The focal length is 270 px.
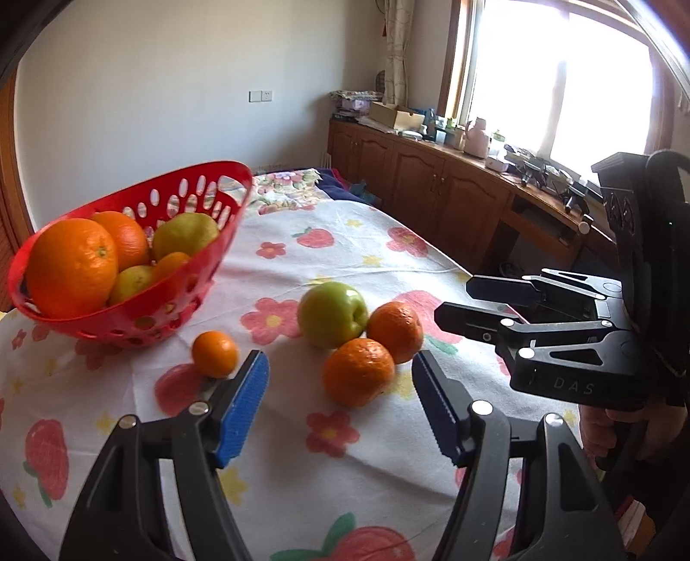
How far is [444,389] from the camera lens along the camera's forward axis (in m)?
0.082

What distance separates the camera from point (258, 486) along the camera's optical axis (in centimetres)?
11.8

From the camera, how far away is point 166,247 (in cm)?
17.2

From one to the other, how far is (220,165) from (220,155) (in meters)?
1.767

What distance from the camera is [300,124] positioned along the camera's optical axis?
177.1 centimetres

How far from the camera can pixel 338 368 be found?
15.1 cm

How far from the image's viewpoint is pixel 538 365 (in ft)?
0.271

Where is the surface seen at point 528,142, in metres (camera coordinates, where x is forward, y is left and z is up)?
(1.129, -1.126, 0.868)

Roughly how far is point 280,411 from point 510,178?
1.316m

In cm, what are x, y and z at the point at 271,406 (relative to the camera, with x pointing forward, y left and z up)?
(16.2, 4.8, -8.2)

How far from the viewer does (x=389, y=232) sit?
0.356 meters

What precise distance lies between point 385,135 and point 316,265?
151.8 centimetres

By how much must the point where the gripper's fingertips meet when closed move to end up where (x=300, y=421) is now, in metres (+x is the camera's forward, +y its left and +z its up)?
(0.026, 0.027, -0.055)

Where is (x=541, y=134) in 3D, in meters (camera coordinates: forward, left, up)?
(1.036, -1.178, 0.895)

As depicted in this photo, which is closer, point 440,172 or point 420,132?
point 440,172

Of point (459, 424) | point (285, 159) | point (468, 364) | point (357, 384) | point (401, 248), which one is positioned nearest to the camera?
point (459, 424)

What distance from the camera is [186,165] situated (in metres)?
1.504

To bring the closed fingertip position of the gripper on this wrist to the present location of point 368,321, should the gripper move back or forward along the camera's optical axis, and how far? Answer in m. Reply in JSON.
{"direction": "forward", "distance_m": 0.059}

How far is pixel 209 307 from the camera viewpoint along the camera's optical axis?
22.2 centimetres

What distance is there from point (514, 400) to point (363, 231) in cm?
27.5

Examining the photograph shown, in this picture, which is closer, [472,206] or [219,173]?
[219,173]

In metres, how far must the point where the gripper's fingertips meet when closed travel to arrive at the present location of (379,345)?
0.042

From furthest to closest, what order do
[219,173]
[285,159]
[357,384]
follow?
[285,159] → [219,173] → [357,384]

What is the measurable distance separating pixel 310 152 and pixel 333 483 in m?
2.227

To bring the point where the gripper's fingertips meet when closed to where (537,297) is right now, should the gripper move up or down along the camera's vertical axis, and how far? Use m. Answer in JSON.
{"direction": "up", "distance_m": 0.026}

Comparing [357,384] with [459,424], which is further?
[357,384]

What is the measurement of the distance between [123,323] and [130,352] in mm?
86
